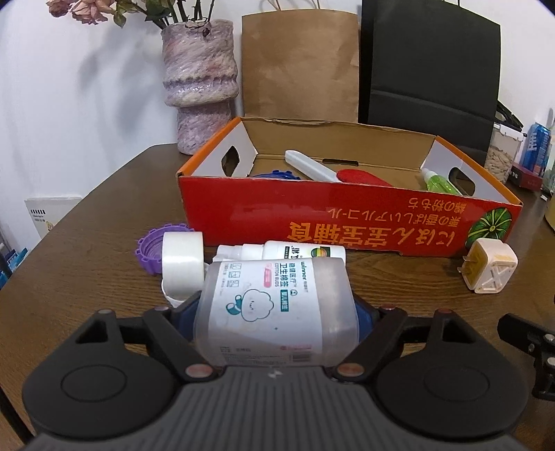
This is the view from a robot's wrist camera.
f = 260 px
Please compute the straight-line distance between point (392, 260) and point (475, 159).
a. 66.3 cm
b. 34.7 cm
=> b
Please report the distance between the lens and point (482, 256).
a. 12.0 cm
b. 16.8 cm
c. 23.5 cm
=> b
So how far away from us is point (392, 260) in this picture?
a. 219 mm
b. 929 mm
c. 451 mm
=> a
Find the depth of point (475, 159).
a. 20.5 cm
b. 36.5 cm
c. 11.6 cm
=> b
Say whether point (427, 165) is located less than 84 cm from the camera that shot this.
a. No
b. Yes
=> b
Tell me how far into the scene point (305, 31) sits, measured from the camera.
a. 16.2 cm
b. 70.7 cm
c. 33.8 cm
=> c
